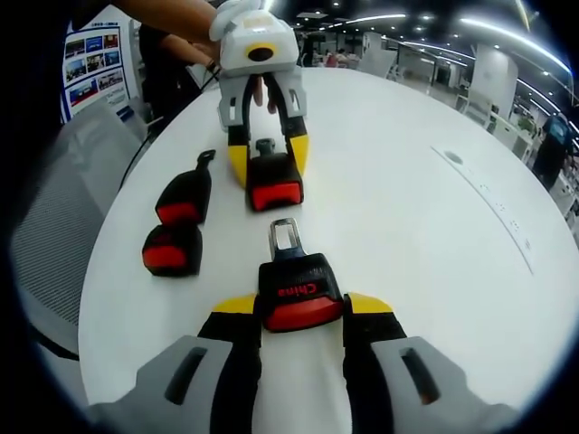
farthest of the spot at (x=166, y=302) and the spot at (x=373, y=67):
The spot at (x=373, y=67).
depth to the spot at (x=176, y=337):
3.9 in.
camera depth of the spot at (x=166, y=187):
6.7 in.
